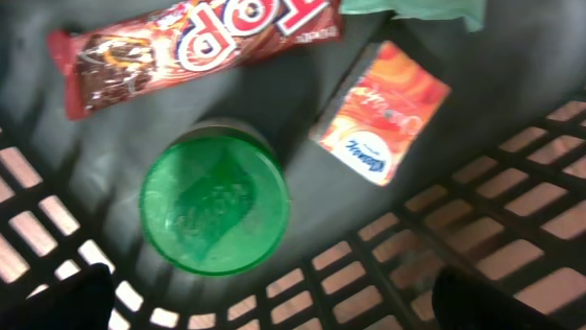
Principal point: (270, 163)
Report the 3D vector pointing from the gripper's fingertips to the red-orange packet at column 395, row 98. Axes: x right, y up, z backward. Units: meters. (0.073, 0.071, -0.102)
